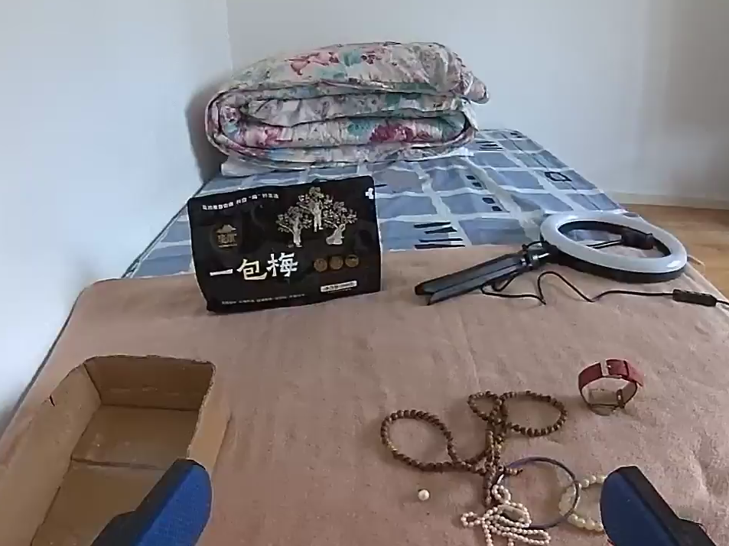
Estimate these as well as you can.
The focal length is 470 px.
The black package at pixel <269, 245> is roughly 15.1 centimeters across.
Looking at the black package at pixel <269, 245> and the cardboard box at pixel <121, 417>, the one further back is the black package.
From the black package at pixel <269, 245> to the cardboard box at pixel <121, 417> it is 27.2 centimeters.
